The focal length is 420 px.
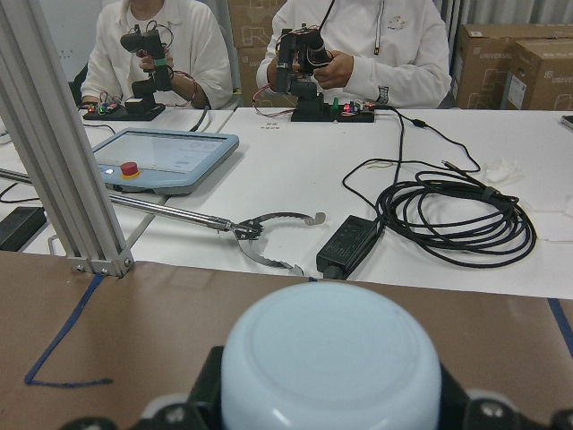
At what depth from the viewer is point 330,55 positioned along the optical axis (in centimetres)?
108.9

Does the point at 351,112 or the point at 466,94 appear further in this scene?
the point at 466,94

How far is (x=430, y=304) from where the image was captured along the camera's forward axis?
0.416 meters

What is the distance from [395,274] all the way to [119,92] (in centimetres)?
130.8

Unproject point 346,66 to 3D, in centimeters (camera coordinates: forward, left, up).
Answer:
(111.7, -15.5, 39.8)

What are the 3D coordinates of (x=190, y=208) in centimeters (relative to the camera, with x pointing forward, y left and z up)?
(72.3, 17.0, 1.2)

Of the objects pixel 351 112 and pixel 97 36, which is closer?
pixel 351 112

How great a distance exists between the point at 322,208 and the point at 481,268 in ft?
0.850

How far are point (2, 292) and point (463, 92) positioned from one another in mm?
2824

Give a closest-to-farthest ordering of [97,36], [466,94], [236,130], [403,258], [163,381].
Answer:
[163,381] → [403,258] → [236,130] → [97,36] → [466,94]

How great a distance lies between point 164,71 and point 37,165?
70.9cm

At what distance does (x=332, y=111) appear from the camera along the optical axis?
1006 millimetres

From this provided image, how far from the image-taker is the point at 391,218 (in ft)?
2.120

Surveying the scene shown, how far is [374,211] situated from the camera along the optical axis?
0.685 metres

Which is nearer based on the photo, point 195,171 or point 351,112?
point 195,171

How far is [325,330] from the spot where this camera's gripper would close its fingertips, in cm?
3.8

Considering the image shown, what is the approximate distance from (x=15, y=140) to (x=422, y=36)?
1163 mm

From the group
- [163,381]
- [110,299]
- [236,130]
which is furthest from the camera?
[236,130]

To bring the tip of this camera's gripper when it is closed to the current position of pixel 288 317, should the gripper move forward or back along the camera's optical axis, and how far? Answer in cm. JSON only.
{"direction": "back", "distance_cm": 2.5}

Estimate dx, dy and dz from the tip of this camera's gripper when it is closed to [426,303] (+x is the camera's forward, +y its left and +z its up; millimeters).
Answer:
(258, -127, -31)

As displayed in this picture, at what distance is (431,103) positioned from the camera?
1240 millimetres

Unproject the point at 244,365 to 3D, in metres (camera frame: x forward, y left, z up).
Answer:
(0.120, 0.013, -0.043)

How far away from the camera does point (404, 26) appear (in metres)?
1.212

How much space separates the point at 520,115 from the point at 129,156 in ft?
2.843

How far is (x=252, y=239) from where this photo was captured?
0.623 meters

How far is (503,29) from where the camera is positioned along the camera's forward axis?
2.638 metres

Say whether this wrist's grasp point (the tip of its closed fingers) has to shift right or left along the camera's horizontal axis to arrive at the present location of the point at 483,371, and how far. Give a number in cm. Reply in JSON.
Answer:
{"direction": "right", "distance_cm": 15.4}
